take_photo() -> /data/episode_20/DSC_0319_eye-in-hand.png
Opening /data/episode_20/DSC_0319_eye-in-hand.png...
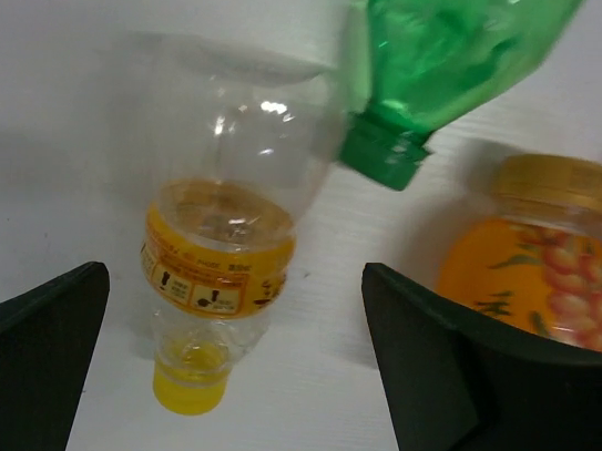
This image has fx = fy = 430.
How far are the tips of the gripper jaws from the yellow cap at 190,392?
Approx. 6.3 cm.
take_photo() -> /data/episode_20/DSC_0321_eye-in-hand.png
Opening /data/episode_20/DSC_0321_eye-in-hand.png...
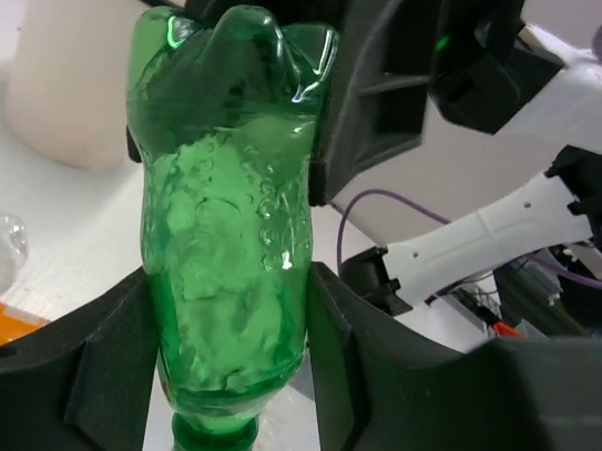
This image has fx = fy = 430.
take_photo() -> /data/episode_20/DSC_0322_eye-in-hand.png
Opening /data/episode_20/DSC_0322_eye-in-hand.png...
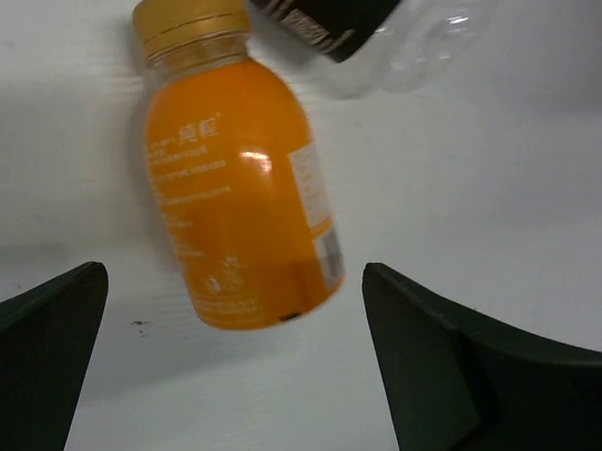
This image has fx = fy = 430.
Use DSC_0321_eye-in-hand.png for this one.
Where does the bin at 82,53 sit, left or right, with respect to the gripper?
Left.
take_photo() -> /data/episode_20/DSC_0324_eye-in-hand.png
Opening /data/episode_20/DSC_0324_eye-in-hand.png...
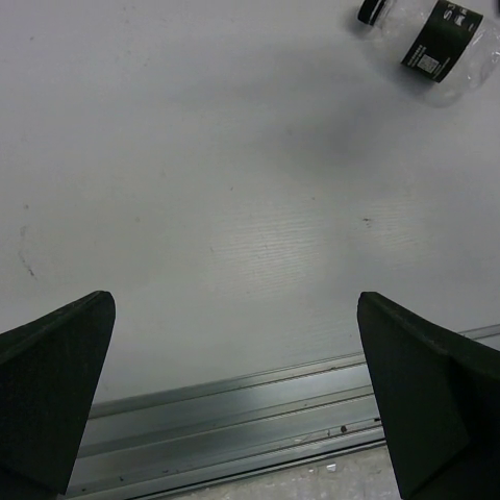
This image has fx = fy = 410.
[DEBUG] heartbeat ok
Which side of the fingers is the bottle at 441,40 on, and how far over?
17.1 cm to the right.
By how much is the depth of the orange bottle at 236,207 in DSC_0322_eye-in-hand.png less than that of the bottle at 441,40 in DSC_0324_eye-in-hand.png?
20.4 cm.
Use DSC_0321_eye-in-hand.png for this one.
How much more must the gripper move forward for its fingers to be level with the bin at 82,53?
Approx. 30.2 cm.
